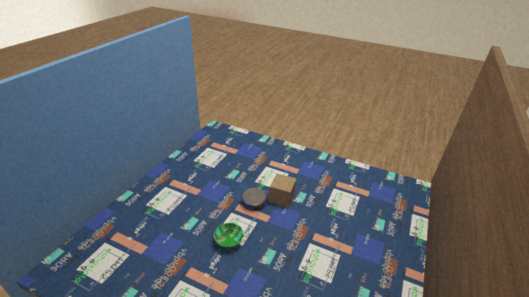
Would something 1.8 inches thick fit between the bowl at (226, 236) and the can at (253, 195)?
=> Yep.
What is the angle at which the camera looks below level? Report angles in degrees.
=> Approximately 36°.
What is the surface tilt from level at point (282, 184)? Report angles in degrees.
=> Approximately 0°.
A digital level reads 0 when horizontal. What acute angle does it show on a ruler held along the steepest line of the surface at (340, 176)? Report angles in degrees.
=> Approximately 0°.
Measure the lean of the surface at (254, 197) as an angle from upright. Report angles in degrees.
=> Approximately 90°.
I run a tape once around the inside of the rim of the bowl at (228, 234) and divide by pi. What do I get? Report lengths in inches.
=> Approximately 3.3 inches.
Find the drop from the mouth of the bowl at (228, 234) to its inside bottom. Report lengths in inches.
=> Approximately 1.0 inches.
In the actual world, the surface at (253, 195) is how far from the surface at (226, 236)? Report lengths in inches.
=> Approximately 6.6 inches.
